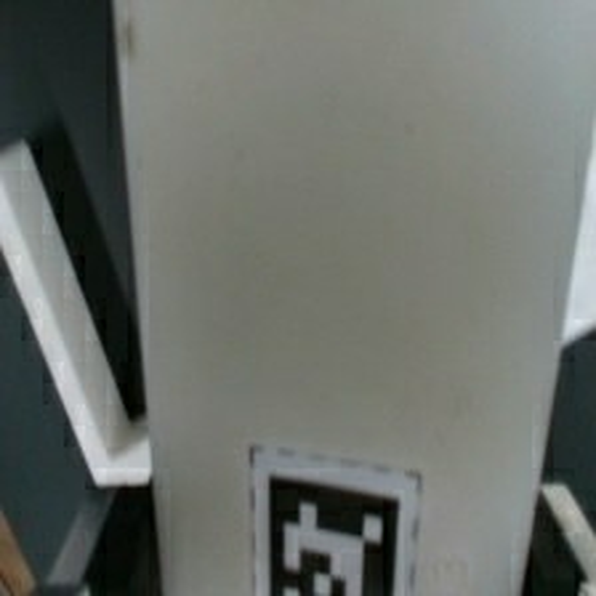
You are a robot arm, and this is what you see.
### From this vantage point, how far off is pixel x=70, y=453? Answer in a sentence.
The distance from the camera to pixel x=70, y=453 is 36.7 centimetres.

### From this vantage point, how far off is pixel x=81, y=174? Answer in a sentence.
The distance from the camera to pixel x=81, y=174 is 30.3 centimetres.

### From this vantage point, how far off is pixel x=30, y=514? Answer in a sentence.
The distance from the camera to pixel x=30, y=514 is 39.3 centimetres.

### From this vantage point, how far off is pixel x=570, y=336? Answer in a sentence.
The distance from the camera to pixel x=570, y=336 is 27.0 centimetres.

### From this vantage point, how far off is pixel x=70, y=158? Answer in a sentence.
The distance from the camera to pixel x=70, y=158 is 30.1 centimetres.

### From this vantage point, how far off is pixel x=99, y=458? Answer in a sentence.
The distance from the camera to pixel x=99, y=458 is 33.1 centimetres.

